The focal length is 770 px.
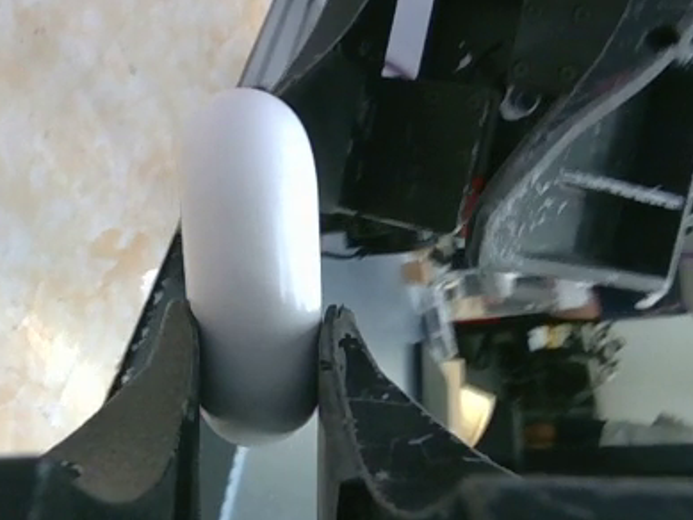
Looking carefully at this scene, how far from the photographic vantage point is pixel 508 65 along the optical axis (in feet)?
0.862

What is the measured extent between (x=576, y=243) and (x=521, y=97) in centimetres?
7.1

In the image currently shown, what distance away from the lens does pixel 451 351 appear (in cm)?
103.7

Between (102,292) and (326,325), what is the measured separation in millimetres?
261

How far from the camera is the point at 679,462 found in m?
4.186

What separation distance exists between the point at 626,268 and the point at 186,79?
0.341 m

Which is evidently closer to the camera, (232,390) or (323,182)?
(232,390)

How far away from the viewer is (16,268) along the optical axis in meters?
0.311

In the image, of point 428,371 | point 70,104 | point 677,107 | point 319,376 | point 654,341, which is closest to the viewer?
point 319,376

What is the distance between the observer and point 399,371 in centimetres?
85.9

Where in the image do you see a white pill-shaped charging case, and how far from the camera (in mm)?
[252, 244], 129 mm

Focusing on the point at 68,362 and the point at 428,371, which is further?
the point at 428,371

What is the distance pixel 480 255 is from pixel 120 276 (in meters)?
0.261

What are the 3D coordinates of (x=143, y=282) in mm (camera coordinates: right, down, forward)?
(-109, 12, 404)

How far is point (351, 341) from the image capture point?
127mm

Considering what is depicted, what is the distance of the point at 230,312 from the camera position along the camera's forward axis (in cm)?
13.1

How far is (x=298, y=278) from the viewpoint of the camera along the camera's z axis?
5.24 inches

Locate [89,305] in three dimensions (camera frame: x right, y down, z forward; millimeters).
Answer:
(-122, 22, 356)
